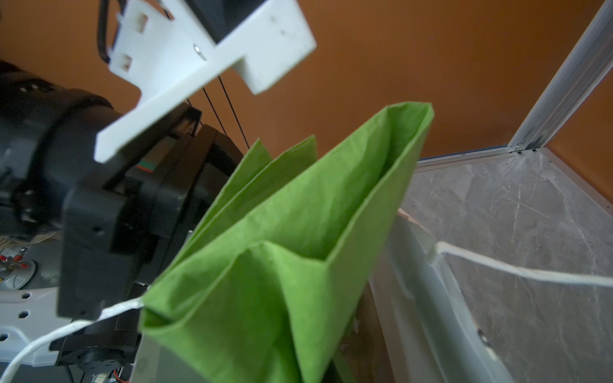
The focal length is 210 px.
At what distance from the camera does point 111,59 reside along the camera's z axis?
8.3 cm

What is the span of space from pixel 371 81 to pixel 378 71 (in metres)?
0.019

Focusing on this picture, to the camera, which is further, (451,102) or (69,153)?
(451,102)

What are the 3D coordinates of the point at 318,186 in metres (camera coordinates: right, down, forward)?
(0.006, 0.000, 0.064)

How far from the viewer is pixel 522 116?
462 mm

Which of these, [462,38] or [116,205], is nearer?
[116,205]

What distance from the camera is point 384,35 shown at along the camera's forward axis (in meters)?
0.339

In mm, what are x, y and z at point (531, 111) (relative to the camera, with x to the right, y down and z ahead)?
(488, -148, 451)

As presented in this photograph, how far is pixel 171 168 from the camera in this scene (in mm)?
86

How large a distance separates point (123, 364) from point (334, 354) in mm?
353

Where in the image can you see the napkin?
(282, 264)

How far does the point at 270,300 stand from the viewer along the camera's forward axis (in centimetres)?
6.1

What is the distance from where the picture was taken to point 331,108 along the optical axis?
0.429 m

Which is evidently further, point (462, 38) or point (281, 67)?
point (462, 38)

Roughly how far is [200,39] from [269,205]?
0.186 feet

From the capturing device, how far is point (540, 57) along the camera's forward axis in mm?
375

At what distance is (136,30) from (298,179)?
3.15 inches

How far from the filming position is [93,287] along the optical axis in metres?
0.078
